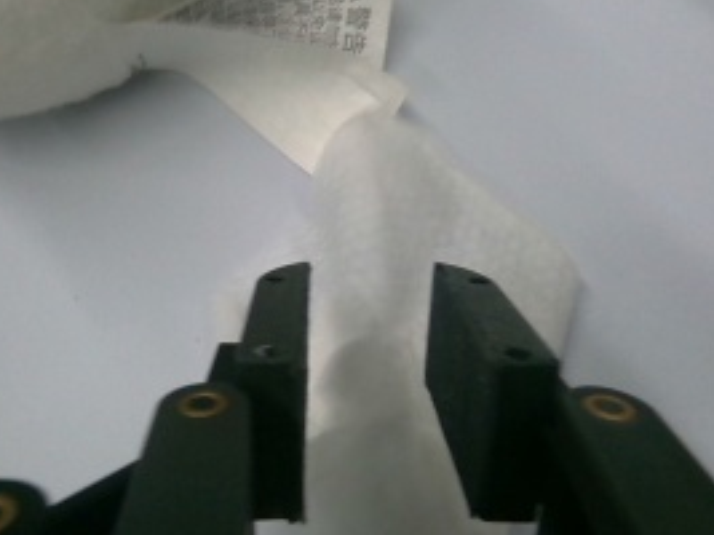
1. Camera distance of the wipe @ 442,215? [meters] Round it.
About 0.14 m from the camera.
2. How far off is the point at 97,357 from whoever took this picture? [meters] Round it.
Looks like 0.15 m.
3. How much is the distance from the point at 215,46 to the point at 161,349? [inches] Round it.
4 in
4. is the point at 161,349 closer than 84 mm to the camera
no
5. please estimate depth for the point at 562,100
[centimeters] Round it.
Roughly 16 cm from the viewpoint.
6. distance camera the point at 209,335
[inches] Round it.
Roughly 6 in from the viewpoint.
